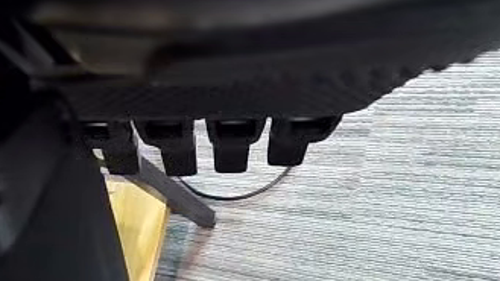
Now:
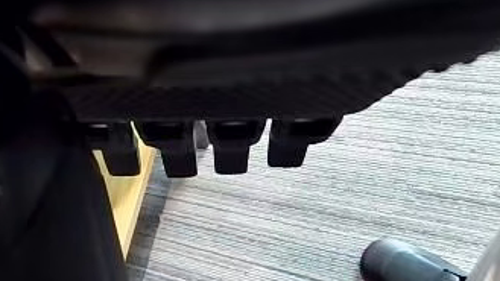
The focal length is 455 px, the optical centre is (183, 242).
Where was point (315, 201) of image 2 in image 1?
[327, 279]
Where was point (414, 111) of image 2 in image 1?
[420, 188]
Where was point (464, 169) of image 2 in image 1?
[476, 245]
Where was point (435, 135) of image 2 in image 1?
[444, 212]
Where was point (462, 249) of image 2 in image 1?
out of view
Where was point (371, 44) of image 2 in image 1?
on the gripper
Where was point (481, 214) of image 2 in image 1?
out of view
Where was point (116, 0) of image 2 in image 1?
on the gripper
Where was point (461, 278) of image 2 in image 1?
out of view
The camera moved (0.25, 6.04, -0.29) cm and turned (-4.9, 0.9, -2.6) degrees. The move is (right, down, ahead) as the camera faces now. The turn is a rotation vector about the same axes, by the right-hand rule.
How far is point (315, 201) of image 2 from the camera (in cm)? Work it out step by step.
In image 1: (327, 279)
Lens distortion: small
With the camera's turn undone = (327, 279) rotated by (4.9, -0.9, 2.6) degrees = (318, 246)
Disparity in y = 246 - 201 = 45 px
Pixels from centre = 246 - 242 = 4 px
Depth = (focal length × move down - pixels from centre × move ahead) / disparity = (455 × 6.04 - 4 × (-0.29)) / 45 = (2748.2 - (-1.16)) / 45 = 2749.36 / 45 = 61.1 cm
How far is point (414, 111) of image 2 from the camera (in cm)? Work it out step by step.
In image 1: (420, 188)
Lens distortion: small
With the camera's turn undone = (420, 188) rotated by (4.9, -0.9, 2.6) degrees = (417, 159)
Disparity in y = 159 - 111 = 48 px
Pixels from centre = 159 - 242 = -83 px
Depth = (focal length × move down - pixels from centre × move ahead) / disparity = (455 × 6.04 - (-83) × (-0.29)) / 48 = (2748.2 - 24.07) / 48 = 2724.13 / 48 = 56.8 cm
